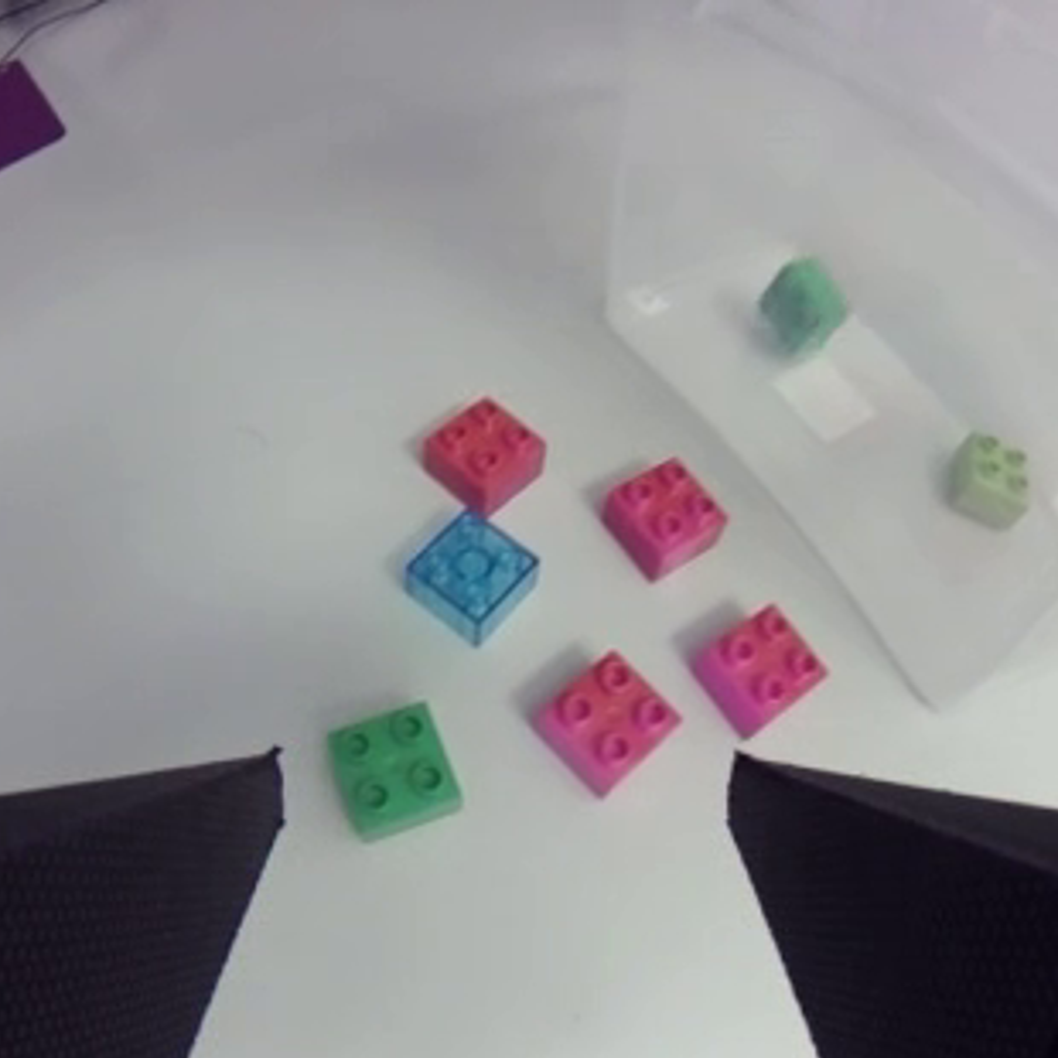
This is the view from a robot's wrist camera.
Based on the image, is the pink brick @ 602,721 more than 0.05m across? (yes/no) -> no
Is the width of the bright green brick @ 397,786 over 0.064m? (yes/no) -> no
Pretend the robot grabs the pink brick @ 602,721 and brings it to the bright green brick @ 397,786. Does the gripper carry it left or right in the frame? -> left
